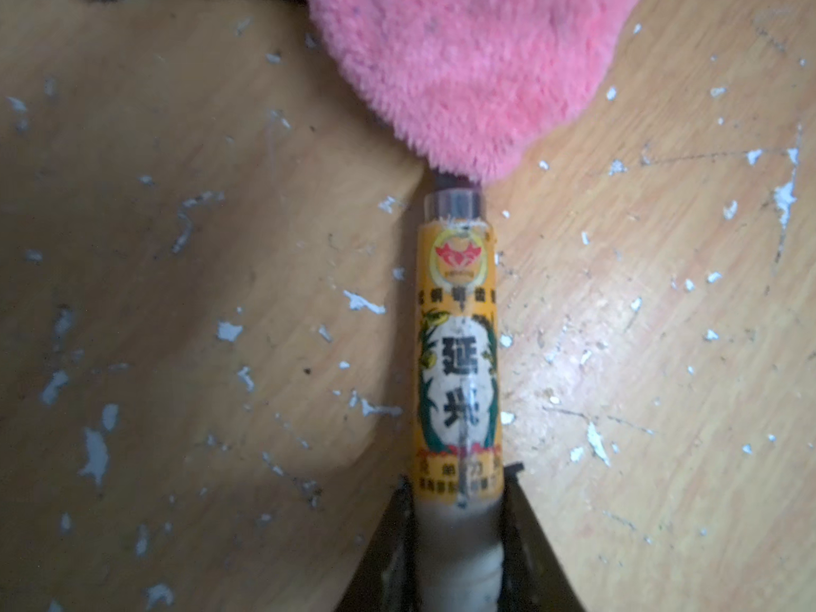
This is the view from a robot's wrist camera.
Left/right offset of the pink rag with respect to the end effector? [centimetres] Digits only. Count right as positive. +0.6
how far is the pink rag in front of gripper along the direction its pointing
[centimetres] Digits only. 3.7
